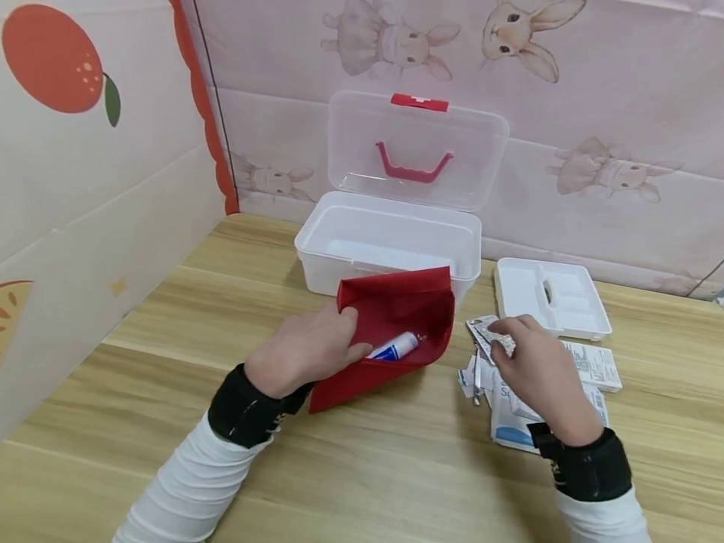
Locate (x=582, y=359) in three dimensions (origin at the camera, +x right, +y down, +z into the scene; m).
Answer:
(0.328, 0.146, 0.506)

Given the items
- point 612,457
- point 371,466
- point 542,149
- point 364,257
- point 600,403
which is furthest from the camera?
point 364,257

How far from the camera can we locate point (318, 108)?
0.607 meters

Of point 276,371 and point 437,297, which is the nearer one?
point 276,371

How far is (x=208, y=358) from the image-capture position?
20.52 inches

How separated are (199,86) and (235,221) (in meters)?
0.259

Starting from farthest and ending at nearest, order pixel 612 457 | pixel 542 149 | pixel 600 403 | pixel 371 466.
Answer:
pixel 542 149
pixel 600 403
pixel 371 466
pixel 612 457

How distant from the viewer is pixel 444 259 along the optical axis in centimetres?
67.7

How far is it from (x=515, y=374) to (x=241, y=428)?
0.842 ft

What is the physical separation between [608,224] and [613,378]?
0.296 m

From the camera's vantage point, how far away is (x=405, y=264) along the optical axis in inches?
26.79

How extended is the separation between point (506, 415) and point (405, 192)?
422 millimetres

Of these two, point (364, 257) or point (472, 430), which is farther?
point (364, 257)

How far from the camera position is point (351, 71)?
549 mm

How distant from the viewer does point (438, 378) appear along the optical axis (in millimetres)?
501

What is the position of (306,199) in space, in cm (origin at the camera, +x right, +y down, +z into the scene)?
(-10.6, -15.6, 72.5)

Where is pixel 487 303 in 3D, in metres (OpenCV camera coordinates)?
(0.217, 0.061, 0.607)

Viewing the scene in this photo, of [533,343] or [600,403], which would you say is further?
[600,403]

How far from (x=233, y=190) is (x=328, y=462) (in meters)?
0.566

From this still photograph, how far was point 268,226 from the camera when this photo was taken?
2.418ft

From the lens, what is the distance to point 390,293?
0.468 meters

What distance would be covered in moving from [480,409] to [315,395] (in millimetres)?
216

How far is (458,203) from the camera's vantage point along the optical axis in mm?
633
